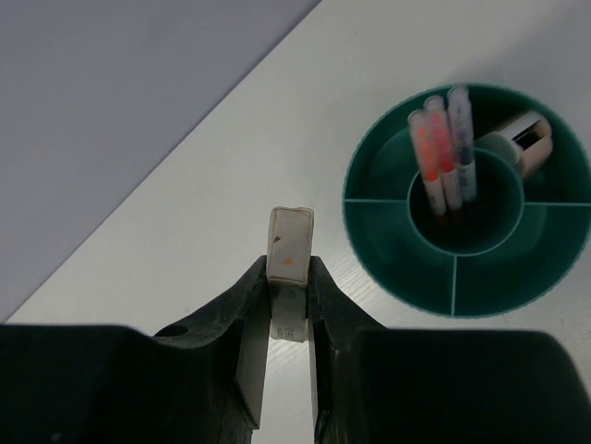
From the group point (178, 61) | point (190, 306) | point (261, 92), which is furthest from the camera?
point (190, 306)

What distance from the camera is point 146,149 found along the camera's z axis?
1.210 ft

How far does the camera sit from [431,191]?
216 millimetres

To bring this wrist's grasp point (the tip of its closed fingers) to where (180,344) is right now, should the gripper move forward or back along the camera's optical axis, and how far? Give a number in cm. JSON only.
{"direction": "back", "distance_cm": 11.5}

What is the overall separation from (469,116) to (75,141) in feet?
0.986

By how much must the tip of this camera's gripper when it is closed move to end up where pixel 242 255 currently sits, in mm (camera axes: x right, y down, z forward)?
(-58, 19, 227)

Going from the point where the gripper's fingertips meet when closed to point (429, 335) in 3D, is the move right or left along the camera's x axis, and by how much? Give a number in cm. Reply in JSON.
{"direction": "right", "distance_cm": 1.8}

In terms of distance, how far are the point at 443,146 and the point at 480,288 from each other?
0.129 meters

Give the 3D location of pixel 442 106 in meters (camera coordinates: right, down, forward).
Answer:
(0.064, -0.052, 0.166)

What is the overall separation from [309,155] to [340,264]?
0.356 feet

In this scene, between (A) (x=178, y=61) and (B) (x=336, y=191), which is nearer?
(A) (x=178, y=61)

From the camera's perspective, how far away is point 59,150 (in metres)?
0.299

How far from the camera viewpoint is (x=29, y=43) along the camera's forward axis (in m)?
0.222

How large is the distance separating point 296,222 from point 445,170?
11.5 cm

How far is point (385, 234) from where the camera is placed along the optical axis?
0.936 feet

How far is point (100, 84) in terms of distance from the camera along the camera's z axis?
0.896 ft

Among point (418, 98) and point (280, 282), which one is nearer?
point (280, 282)

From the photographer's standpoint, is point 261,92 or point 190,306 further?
point 190,306

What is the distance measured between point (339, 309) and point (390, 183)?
227 mm

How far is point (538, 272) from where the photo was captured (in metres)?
0.238

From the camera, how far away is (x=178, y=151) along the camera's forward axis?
1.299 feet

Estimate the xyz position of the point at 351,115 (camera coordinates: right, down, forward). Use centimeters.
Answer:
(4.5, -9.8, 34.1)

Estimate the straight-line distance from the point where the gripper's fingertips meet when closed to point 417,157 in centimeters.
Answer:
9.5

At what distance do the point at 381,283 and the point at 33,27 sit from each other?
27.0 centimetres

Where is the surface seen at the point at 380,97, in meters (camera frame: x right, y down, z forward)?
(0.071, -0.112, 0.333)

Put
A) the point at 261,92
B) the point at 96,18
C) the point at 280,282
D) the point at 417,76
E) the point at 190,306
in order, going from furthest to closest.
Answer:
the point at 190,306, the point at 261,92, the point at 417,76, the point at 96,18, the point at 280,282

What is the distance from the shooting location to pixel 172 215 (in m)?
0.400
